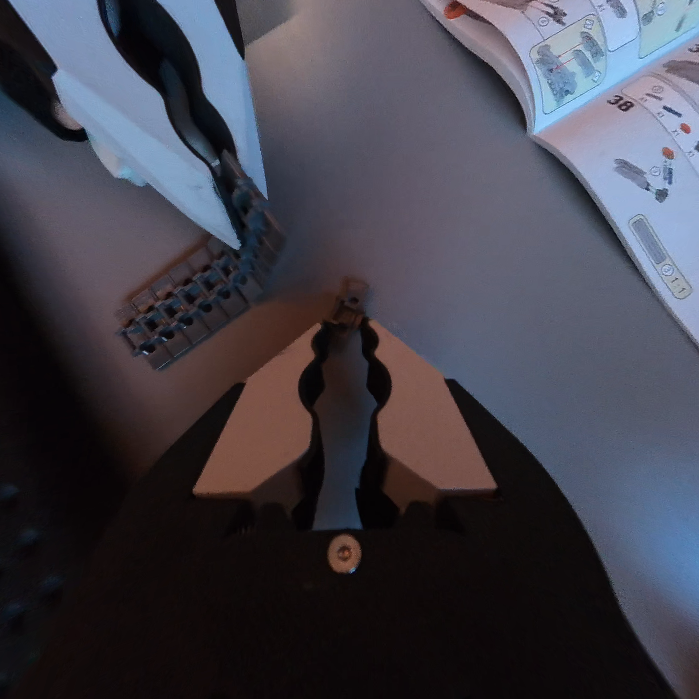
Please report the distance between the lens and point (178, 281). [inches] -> about 6.3 in
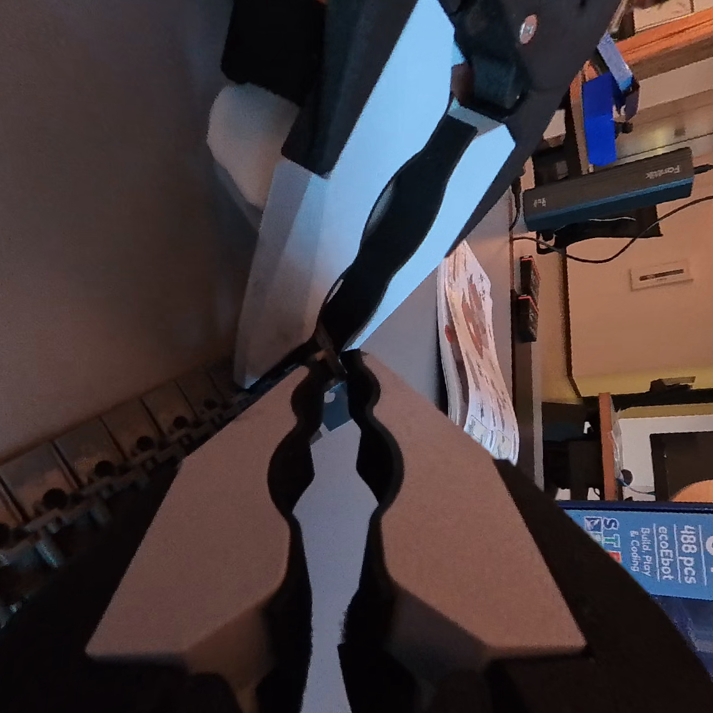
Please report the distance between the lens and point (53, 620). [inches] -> about 2.5 in
